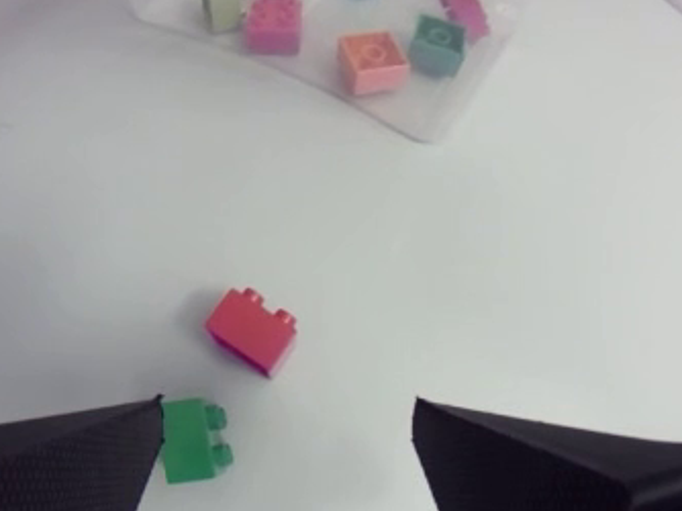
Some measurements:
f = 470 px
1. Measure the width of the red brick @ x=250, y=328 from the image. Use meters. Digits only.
0.022
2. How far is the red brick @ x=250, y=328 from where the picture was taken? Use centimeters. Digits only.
17.9
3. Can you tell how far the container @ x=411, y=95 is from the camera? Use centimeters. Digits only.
25.1
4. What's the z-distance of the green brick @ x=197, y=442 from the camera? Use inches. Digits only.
6.5
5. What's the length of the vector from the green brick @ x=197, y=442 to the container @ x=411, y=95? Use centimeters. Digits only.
21.9
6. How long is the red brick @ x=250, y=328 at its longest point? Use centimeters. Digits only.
3.3
